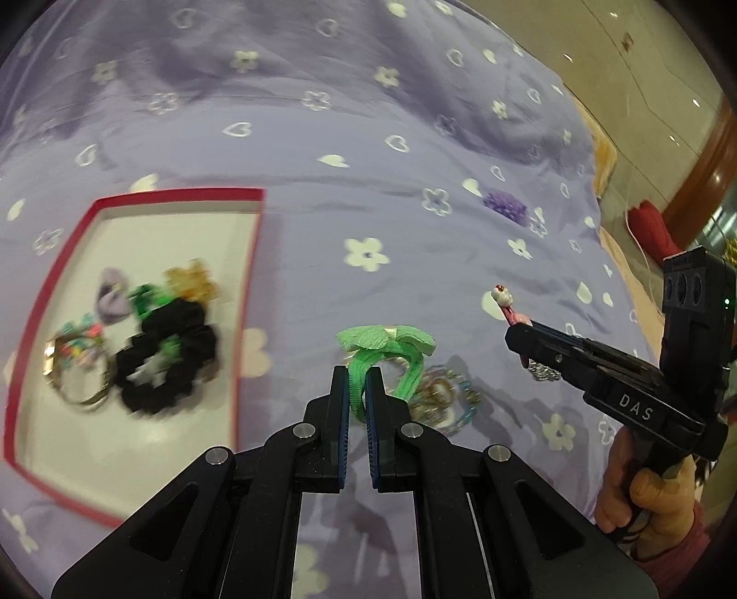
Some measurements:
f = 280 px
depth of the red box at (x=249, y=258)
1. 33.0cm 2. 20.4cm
2
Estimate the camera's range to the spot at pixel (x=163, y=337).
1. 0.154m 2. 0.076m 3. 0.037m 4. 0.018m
1
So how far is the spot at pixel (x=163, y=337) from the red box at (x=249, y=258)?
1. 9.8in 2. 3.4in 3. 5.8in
2
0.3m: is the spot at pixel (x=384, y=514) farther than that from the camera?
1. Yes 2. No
2
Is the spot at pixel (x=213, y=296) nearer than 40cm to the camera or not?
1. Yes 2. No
1
